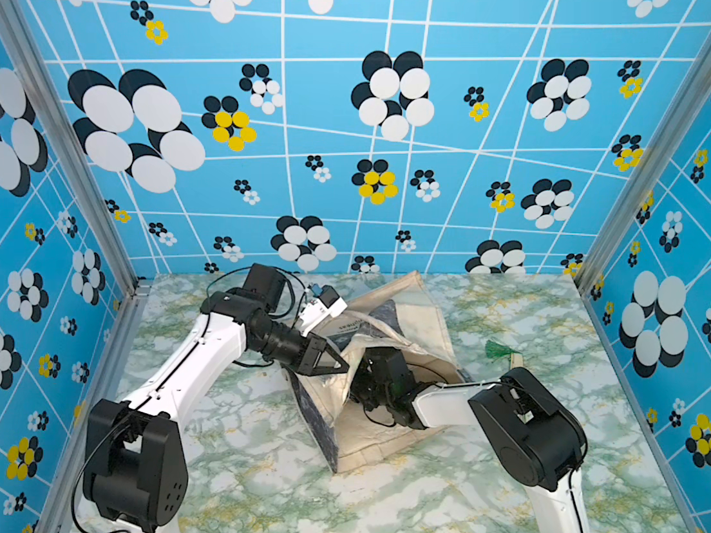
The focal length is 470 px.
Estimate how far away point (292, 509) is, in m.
0.871
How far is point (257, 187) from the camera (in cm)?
106.3
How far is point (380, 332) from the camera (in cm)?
84.0
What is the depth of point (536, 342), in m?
1.106
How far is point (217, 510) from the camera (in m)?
0.871
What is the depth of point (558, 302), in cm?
118.5
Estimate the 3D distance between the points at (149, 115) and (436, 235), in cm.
68.8
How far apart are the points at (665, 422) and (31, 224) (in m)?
1.298
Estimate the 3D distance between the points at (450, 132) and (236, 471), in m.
0.800
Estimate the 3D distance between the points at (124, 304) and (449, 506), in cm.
93.2
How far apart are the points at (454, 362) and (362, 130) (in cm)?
49.9
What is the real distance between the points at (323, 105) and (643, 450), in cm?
92.5
